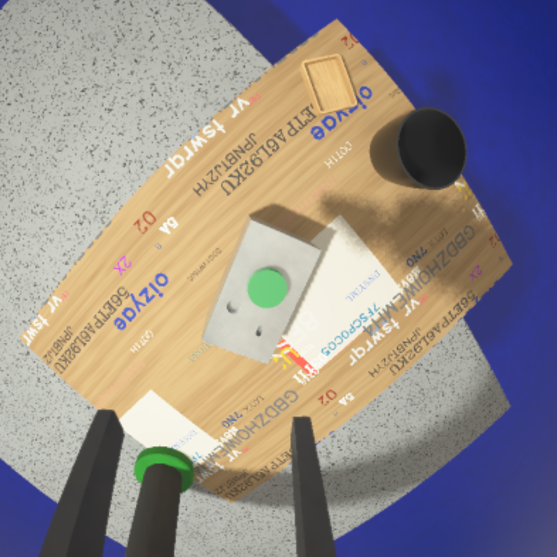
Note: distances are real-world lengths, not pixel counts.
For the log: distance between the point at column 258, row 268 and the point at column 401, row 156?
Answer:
22.3cm.
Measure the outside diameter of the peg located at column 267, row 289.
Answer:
3.7cm.
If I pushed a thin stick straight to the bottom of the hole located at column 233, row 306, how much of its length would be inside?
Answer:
0.9cm.
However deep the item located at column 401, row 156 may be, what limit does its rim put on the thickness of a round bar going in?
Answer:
7.9cm.
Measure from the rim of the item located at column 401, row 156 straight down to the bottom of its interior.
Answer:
8.4cm.
